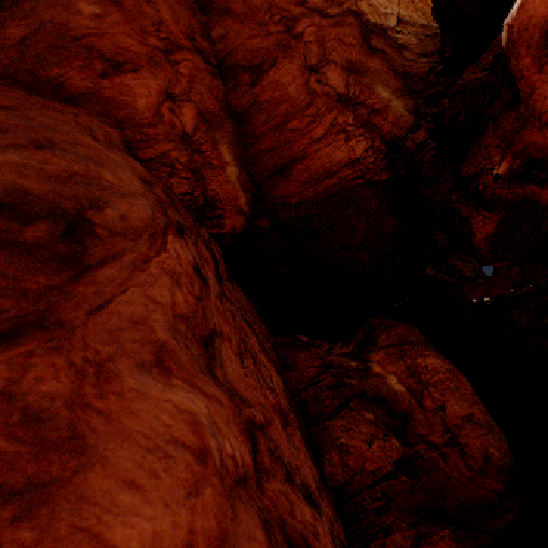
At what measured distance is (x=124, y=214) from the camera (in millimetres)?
10710

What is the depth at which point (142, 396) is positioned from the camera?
28.1 ft

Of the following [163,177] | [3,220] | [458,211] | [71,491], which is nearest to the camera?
[71,491]

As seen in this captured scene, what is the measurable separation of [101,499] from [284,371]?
7.96 m

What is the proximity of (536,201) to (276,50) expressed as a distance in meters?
9.54

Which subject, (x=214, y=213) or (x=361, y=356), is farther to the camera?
(x=214, y=213)

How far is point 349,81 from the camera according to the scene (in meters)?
15.3

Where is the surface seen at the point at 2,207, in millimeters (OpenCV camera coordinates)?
(-4909, -1296, 9445)

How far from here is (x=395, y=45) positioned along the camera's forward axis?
16.2 meters

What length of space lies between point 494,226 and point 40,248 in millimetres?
10362

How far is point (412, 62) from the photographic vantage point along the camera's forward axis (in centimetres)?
1623

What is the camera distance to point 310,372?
14.4 meters

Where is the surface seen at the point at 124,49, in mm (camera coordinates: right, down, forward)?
(-4353, -6732, 14188)

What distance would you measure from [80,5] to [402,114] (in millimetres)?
10528

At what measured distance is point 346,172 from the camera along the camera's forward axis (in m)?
15.4

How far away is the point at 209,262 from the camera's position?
1349 centimetres

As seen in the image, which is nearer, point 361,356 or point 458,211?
point 458,211

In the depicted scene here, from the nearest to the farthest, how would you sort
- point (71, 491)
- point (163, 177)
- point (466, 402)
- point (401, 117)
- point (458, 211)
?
point (71, 491) → point (458, 211) → point (466, 402) → point (163, 177) → point (401, 117)

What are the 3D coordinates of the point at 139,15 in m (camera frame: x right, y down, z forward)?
(-4.06, -8.00, 14.50)

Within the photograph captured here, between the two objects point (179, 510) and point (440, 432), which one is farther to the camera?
point (440, 432)

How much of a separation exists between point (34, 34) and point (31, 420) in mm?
11782

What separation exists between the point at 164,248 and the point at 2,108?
553cm

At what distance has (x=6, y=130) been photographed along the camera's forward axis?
1087 centimetres
